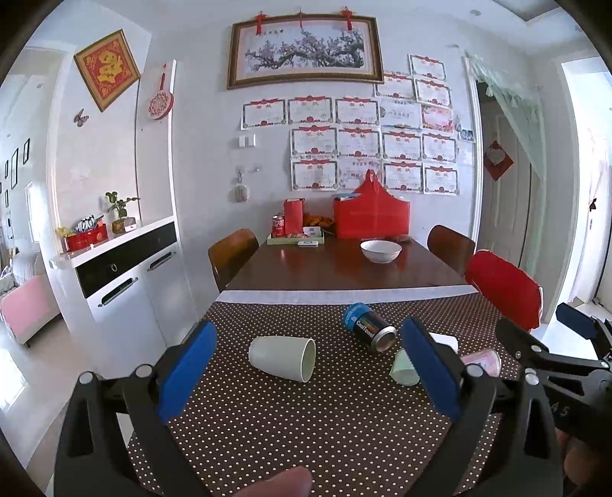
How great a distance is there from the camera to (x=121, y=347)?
2.850 ft

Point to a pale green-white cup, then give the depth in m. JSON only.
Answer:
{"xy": [282, 358], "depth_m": 0.364}

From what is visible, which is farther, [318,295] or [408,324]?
[318,295]

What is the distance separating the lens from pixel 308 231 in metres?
1.319

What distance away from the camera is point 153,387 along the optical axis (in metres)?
0.061

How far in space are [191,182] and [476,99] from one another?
2.137 metres

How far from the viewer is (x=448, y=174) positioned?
1.314 m

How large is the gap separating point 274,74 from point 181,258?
1424 millimetres

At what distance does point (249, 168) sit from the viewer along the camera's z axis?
1.367 meters

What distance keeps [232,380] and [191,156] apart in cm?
146.8

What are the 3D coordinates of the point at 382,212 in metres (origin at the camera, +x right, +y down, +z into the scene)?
(0.404, -0.237, 1.215)

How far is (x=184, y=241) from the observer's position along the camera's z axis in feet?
5.051

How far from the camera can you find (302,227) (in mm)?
1336

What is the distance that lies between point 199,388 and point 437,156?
5.482ft

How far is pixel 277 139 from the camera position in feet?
4.276

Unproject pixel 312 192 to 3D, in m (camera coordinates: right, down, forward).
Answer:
(0.029, -0.389, 1.405)

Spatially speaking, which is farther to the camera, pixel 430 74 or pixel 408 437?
pixel 430 74

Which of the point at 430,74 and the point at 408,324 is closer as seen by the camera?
the point at 408,324

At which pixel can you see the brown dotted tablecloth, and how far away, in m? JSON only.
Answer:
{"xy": [306, 420], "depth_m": 0.301}
